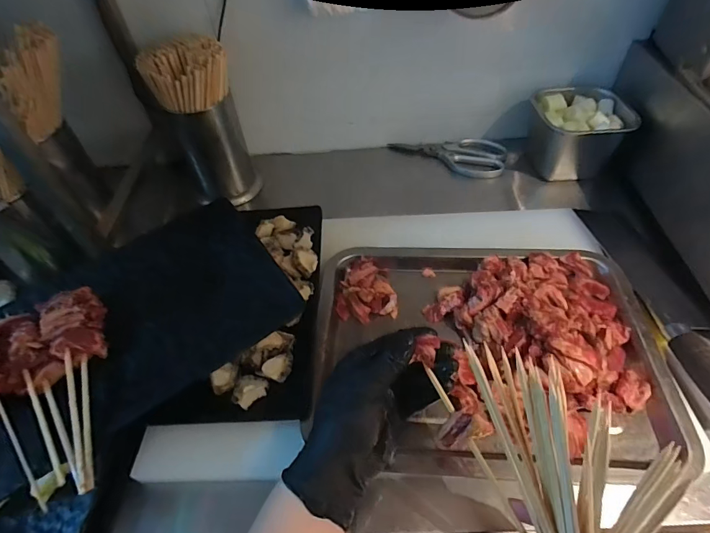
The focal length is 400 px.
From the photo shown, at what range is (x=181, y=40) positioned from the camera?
1.711 feet

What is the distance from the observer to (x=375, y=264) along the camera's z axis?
513 millimetres

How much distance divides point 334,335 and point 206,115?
360mm

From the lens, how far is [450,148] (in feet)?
2.272

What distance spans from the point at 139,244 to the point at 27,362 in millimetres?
156

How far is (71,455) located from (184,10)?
555 millimetres

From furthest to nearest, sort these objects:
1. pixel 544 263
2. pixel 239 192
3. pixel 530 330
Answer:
pixel 239 192, pixel 544 263, pixel 530 330

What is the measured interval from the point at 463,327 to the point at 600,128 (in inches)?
14.97

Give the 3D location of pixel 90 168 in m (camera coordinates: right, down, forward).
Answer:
(-0.398, -0.148, 0.604)

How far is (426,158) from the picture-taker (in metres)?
0.690

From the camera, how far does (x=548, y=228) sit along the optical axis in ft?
1.816

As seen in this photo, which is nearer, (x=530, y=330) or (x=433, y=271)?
(x=530, y=330)

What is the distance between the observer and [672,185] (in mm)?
528

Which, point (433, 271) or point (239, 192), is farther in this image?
point (239, 192)

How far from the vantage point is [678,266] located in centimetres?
50.7

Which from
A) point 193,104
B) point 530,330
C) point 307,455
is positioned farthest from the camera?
point 193,104

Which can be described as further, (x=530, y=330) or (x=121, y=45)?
(x=121, y=45)

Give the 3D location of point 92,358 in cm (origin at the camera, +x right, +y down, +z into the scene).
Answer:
(-25.5, 8.9, 38.9)

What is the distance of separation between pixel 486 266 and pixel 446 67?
0.399 meters

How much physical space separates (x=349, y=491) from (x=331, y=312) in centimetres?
19.6

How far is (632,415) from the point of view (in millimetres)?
380

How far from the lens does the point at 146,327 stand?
40.8cm

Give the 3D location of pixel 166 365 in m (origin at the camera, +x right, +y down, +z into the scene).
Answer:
(-0.182, 0.096, 0.387)
